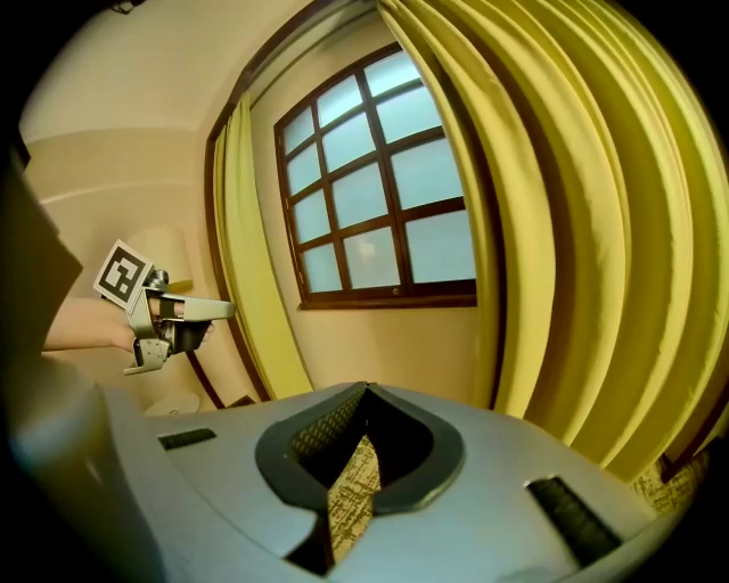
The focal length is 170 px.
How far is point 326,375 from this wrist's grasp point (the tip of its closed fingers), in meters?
1.013

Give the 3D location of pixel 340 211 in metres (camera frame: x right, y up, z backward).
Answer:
(-0.112, 0.348, -0.681)

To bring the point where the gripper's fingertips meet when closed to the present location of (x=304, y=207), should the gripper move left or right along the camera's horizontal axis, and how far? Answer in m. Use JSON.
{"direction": "left", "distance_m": 0.299}

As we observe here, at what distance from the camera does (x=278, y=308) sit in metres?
0.871

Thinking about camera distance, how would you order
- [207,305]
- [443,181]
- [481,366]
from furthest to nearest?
1. [443,181]
2. [481,366]
3. [207,305]

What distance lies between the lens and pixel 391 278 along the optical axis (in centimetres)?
64.5

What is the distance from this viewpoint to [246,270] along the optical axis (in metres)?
0.738

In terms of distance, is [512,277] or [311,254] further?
[311,254]

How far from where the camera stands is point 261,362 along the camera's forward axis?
2.555 feet

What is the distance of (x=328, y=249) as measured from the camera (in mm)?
761

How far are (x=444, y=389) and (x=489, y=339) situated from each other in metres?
0.396

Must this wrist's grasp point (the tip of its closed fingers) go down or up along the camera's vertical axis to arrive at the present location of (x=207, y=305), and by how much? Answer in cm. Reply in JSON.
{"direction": "up", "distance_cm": 3.7}

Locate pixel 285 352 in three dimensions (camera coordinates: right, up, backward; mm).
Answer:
(-457, -333, -888)

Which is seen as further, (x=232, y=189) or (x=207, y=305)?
(x=232, y=189)

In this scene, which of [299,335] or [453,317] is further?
[299,335]

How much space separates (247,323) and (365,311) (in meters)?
0.580

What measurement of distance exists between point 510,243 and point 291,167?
101.8 cm

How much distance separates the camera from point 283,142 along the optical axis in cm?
74.1

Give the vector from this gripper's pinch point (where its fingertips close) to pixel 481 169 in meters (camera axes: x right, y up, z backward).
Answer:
(0.240, 0.307, -0.160)

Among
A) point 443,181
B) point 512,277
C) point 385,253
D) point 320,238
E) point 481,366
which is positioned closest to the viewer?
point 512,277

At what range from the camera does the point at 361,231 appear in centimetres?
65.4

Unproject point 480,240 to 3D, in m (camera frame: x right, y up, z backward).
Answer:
(0.234, 0.109, -0.310)

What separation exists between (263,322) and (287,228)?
517 millimetres

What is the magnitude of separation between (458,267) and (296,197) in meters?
0.814

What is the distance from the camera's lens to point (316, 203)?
2.399 ft

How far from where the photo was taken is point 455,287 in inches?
20.85

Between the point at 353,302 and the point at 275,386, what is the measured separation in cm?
66.9
